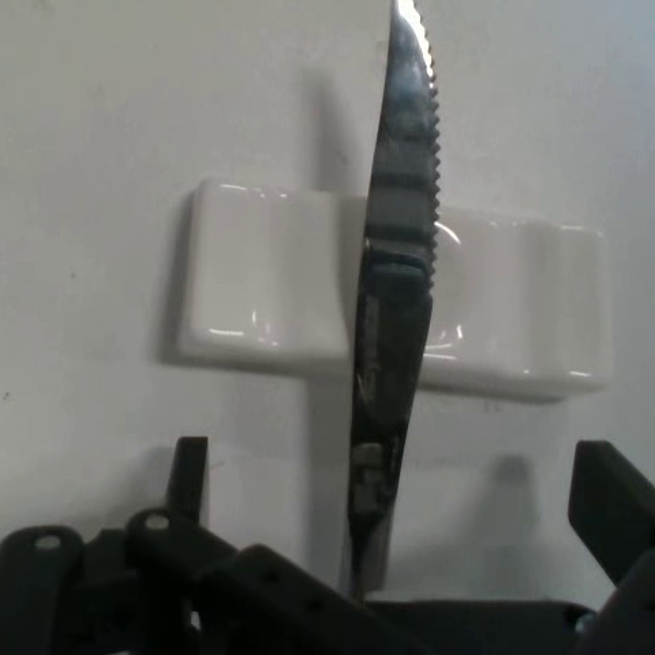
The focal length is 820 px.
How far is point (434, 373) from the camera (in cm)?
19.0
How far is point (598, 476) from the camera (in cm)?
15.7
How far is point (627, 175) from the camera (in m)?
0.211
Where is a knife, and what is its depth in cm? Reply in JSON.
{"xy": [393, 299], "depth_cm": 18.3}
